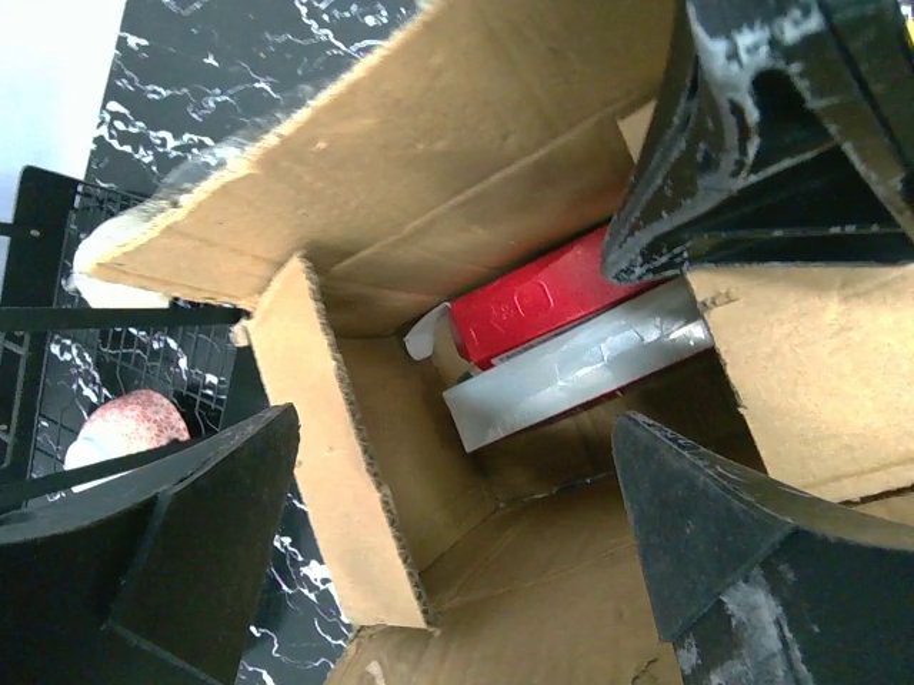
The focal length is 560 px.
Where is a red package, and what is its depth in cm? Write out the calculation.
Pixel: (560, 288)
Edge pixels: (532, 262), (564, 328)
Apparent size = sqrt((564 - 532)^2 + (328 - 262)^2) = 73 px
Actual size: about 4.1 cm
Depth = focal length * actual size / apparent size = 560 * 4.1 / 73 = 31.5 cm
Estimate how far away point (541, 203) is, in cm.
24.1
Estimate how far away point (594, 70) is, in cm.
16.2
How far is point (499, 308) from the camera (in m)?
0.33
